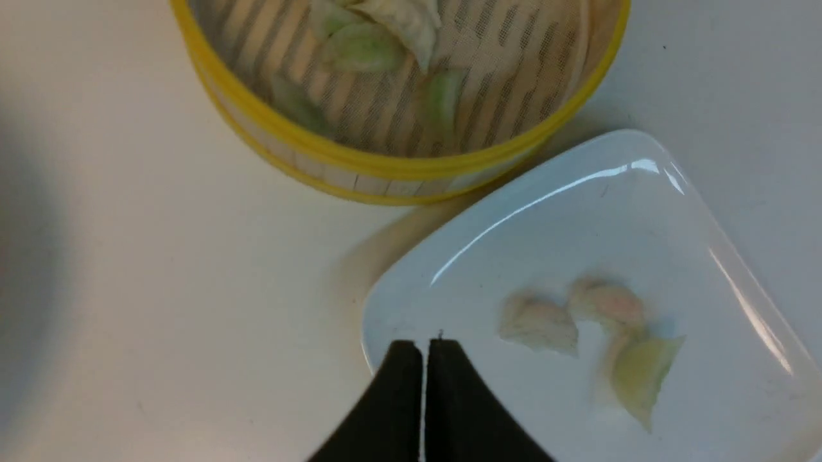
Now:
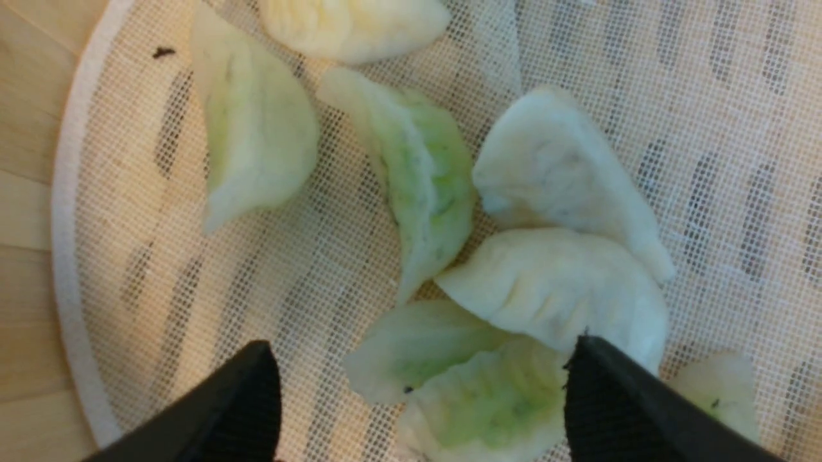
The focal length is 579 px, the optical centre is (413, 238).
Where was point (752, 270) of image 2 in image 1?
[480, 33]
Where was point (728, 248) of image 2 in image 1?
[472, 23]
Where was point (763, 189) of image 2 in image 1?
[485, 6]
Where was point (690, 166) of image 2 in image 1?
out of view
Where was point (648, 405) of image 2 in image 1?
on the gripper
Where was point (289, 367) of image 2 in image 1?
[282, 28]
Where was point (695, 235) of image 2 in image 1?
[456, 16]
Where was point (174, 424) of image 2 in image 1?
on the gripper
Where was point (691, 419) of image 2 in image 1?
on the gripper
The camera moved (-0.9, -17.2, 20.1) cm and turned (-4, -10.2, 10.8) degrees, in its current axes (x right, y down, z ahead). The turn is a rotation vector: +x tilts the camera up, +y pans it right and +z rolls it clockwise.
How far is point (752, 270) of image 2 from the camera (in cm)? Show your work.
In image 1: (480, 33)
Lens distortion: small
With the camera's turn undone = (480, 33) rotated by (4, 10.2, -10.8) degrees = (544, -41)
Disparity in y = -41 - 270 = -311 px
Pixels from centre = -41 - 238 = -279 px
Depth = (focal length * move down - pixels from centre * move ahead) / disparity = (579 * (-17.2) - (-279) * 20.1) / (-311) = (-9958.8 - (-5607.9)) / (-311) = -4350.9 / (-311) = 14.0 cm
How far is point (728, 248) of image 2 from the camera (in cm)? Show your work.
In image 1: (472, 23)
Lens distortion: small
With the camera's turn undone = (472, 23) rotated by (4, 10.2, -10.8) degrees = (533, -49)
Disparity in y = -49 - 248 = -297 px
Pixels from centre = -49 - 238 = -287 px
Depth = (focal length * move down - pixels from centre * move ahead) / disparity = (579 * (-17.2) - (-287) * 20.1) / (-297) = (-9958.8 - (-5768.7)) / (-297) = -4190.1 / (-297) = 14.1 cm
